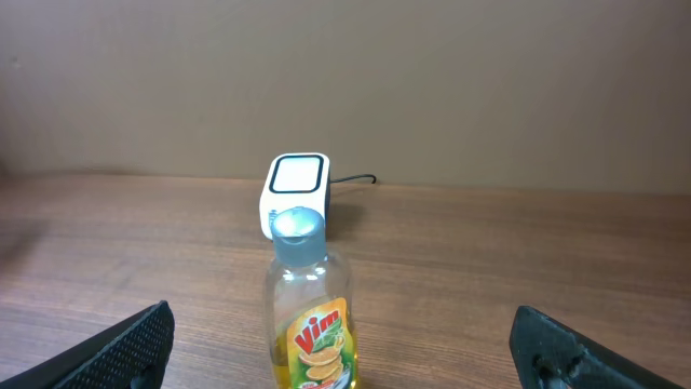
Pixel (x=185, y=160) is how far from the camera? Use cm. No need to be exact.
Looks like 74 cm.
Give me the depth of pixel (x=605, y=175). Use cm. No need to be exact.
Its depth is about 56 cm.
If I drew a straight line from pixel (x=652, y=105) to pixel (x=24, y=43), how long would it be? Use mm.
I get 1119 mm.
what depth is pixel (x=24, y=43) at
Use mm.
Estimated at 701 mm.
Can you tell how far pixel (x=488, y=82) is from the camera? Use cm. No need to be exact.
Somewhere near 54 cm.
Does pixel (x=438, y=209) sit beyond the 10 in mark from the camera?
yep
